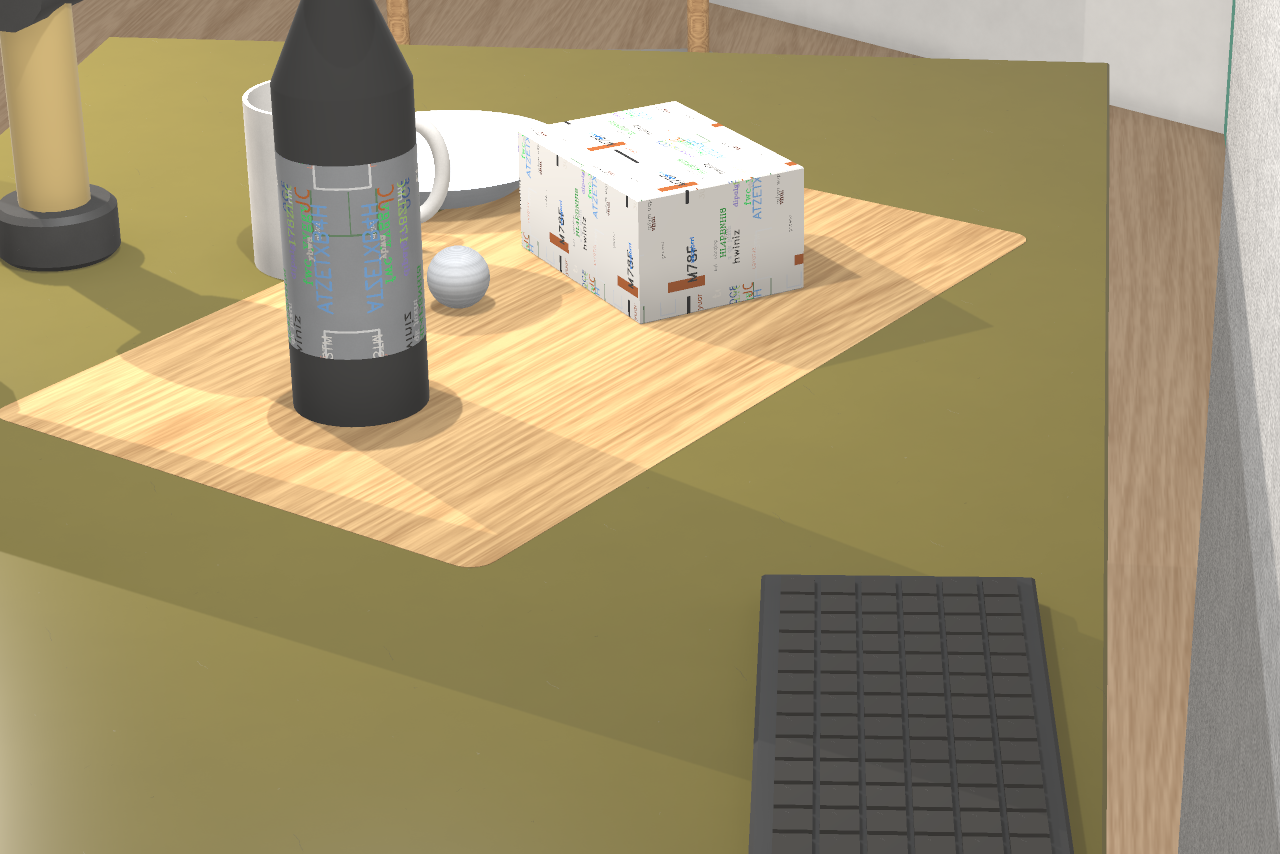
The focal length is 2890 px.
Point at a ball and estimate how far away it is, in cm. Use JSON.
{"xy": [458, 277], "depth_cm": 171.4}
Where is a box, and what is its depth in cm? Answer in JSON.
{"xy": [661, 210], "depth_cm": 168.7}
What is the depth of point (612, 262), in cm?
172.3
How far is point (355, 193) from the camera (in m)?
1.525
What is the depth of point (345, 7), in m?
1.504
